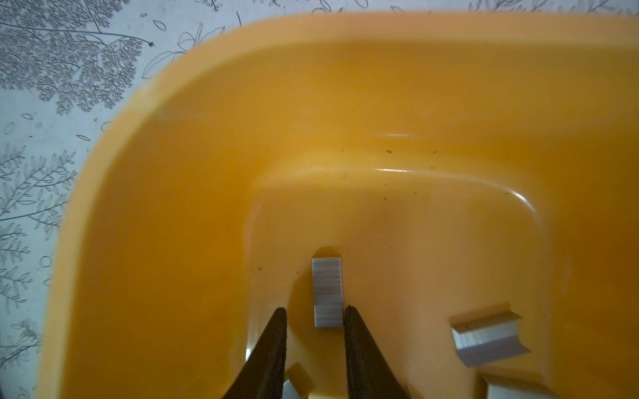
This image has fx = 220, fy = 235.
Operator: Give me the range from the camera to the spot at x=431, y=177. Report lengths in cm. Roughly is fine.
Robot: 10 centimeters.
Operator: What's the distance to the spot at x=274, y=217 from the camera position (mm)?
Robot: I'd estimate 103 millimeters.
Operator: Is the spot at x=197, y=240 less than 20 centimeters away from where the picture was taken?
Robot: yes
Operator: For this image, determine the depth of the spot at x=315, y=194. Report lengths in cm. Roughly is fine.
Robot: It's roughly 10 centimeters from the lens.
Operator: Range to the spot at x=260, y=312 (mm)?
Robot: Roughly 102 millimeters.
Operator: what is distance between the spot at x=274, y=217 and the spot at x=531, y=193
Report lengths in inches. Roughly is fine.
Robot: The distance is about 4 inches.
